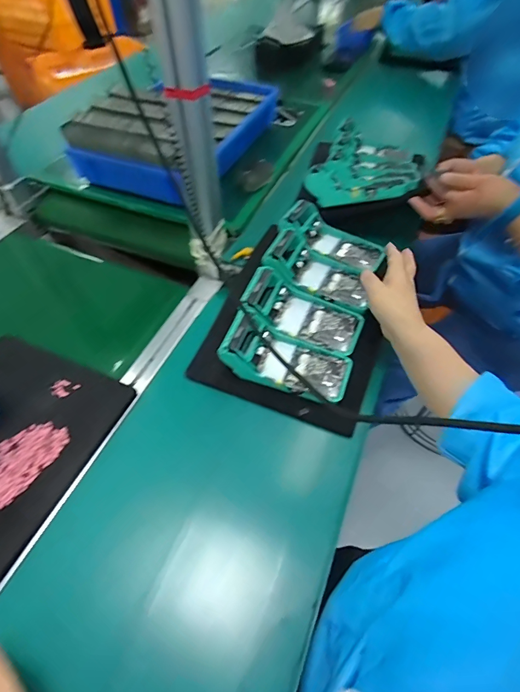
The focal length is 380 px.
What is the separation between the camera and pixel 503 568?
0.791 ft

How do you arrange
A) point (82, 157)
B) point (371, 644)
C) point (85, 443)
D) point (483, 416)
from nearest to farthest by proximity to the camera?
point (371, 644) < point (483, 416) < point (85, 443) < point (82, 157)

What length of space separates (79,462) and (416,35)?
1231 mm

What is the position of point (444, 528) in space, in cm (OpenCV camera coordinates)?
(14.7, 14.6, 30.3)

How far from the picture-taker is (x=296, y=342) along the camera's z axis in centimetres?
54.5

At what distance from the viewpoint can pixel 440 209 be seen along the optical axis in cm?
56.6

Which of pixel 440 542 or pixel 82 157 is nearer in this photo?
pixel 440 542

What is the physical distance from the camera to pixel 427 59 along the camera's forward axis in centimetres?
94.7

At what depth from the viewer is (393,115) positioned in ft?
3.745

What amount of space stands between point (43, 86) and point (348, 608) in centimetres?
268.4

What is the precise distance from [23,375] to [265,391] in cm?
33.5

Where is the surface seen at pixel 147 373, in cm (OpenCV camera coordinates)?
(-16.5, 4.0, 55.8)

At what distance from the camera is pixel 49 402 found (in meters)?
0.515

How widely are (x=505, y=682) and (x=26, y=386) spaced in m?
0.565

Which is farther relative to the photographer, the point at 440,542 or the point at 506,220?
the point at 506,220

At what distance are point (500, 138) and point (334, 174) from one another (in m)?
0.327

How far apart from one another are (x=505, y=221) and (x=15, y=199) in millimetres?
854

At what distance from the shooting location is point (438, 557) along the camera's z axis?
0.940 feet

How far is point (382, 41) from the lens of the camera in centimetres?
110.4

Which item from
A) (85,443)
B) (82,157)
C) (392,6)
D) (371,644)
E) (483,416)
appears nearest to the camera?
(371,644)

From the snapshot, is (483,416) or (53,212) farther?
(53,212)

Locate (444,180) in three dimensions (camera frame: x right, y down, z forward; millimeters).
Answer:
(260, -234, 534)

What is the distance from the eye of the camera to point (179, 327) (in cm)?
62.6
